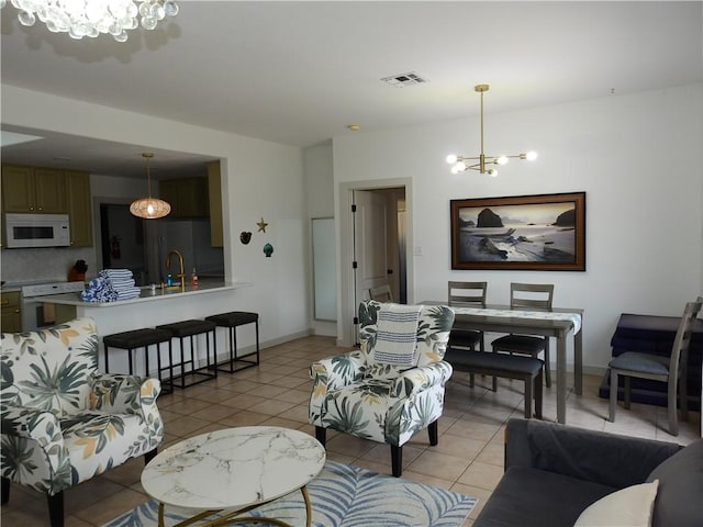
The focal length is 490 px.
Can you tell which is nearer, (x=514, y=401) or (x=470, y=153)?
(x=514, y=401)

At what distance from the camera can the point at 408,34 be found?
3.02 metres

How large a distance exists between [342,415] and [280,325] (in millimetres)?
3751

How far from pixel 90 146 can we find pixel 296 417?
3482 millimetres

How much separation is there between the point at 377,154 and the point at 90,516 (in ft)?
14.9

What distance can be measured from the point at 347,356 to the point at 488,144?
2962 mm

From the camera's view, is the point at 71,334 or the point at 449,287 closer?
the point at 71,334

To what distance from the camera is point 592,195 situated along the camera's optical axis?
470cm

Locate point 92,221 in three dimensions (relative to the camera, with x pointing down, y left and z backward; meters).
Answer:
(-0.60, 3.67, -6.98)

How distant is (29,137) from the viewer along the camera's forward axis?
4852 millimetres

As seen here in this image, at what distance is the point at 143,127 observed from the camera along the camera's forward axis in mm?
4828

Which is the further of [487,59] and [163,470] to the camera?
[487,59]

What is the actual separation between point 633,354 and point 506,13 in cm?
264

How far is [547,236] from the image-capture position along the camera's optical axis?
16.1 ft

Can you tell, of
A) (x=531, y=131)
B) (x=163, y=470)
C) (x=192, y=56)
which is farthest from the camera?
(x=531, y=131)

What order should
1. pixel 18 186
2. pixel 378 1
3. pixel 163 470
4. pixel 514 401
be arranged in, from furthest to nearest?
pixel 18 186 > pixel 514 401 > pixel 378 1 > pixel 163 470

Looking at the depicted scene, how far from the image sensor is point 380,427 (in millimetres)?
2861

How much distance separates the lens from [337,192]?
20.3 ft

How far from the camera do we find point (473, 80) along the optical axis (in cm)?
399

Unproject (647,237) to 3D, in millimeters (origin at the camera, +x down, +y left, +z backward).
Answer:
(-236, -2702, -4488)

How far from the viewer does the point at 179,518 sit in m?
2.50

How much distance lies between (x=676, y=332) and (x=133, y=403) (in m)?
3.87

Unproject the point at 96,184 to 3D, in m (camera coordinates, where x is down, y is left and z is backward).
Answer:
(-1.13, 3.66, -7.05)
